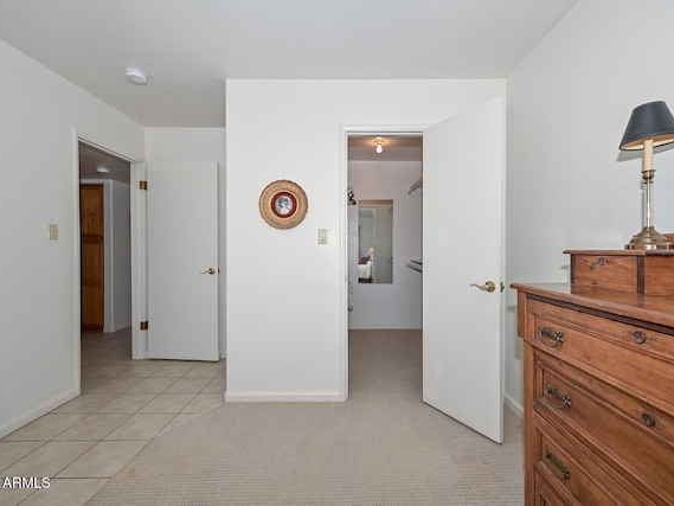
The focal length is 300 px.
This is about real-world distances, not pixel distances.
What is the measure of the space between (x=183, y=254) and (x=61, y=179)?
113cm

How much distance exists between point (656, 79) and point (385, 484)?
6.83 feet

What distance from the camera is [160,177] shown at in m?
3.17

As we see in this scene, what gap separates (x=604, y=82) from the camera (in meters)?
1.38

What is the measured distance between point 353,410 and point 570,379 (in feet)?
5.21

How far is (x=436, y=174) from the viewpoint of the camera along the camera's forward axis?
2.11 meters

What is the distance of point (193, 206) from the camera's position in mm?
3154

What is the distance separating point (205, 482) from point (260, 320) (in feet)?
3.35

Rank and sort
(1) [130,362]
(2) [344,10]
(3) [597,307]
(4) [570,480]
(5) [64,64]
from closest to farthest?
(3) [597,307] → (4) [570,480] → (2) [344,10] → (5) [64,64] → (1) [130,362]

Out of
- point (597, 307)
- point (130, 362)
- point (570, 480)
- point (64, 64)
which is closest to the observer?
point (597, 307)

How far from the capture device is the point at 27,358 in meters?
2.04

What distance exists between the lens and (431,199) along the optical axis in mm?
2153

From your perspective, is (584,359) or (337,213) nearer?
(584,359)

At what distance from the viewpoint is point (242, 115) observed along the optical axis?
2.29m

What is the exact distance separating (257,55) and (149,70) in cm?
84

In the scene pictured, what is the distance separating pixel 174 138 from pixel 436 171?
9.15ft

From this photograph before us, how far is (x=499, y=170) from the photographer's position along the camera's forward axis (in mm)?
1736

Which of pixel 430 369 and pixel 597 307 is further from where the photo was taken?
pixel 430 369

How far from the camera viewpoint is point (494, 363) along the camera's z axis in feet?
5.77

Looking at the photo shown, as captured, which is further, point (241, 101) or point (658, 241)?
point (241, 101)

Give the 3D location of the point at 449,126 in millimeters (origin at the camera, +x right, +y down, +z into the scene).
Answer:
(755, -846, 2005)

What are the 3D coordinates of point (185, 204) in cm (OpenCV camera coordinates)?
(-156, -50, 316)

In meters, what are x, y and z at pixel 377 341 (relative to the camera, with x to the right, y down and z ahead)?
(0.51, 1.12, 3.80)
